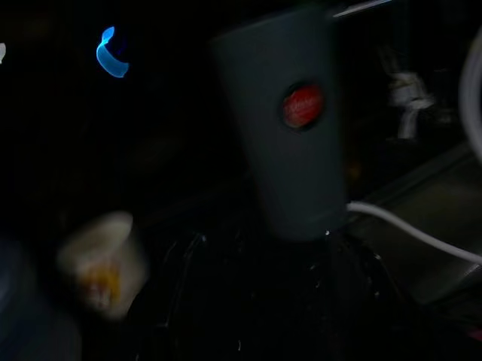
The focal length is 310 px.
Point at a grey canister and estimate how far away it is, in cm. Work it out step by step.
Pixel: (294, 128)
Endpoints: (266, 16), (326, 234)
Span in pixels = √((326 - 266)² + (234 - 16)²) = 226 px
Real span ≈ 23.7 cm
Distance from the camera = focal length × real span / span in pixels = 310 × 23.7 / 226 = 32.5 cm
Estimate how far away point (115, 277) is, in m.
0.321
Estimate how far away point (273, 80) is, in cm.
28.4
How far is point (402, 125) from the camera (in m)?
0.504
